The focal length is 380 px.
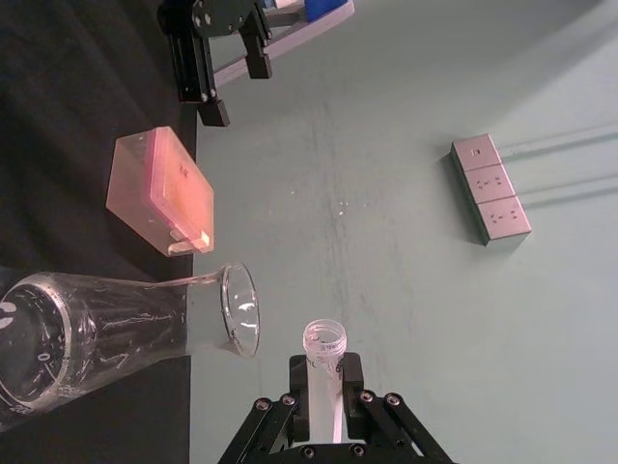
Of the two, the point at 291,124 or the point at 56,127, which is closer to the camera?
the point at 56,127

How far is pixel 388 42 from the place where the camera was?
107.5 cm

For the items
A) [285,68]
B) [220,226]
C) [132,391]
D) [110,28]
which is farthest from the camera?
[285,68]

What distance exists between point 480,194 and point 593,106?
376 millimetres

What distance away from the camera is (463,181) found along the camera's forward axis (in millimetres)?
836

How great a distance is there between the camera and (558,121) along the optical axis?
87.7 cm

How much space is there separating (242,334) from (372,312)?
2.095 ft

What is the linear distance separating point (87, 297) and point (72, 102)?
0.225m

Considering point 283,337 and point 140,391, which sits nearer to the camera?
point 140,391

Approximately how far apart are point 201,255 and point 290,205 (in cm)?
23.8

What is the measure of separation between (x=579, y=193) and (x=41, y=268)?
0.935 meters

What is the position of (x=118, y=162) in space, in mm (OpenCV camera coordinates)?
(-174, -64, 347)

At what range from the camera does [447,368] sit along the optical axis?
0.696 meters

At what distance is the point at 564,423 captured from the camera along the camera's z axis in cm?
62.9

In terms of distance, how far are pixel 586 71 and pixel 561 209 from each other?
1.312 ft

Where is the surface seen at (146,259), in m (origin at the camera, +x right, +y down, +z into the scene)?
(-0.164, 0.027, 0.386)

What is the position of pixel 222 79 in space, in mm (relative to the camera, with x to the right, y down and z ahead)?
(-126, -227, 563)

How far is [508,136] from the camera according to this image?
34.76 inches

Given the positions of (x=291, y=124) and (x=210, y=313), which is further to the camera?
(x=291, y=124)

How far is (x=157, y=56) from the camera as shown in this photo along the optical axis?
19.18 inches

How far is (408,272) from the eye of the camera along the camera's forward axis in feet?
2.585

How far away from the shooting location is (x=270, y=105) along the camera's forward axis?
1046mm

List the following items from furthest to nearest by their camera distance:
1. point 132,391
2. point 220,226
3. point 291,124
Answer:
point 291,124 > point 220,226 > point 132,391
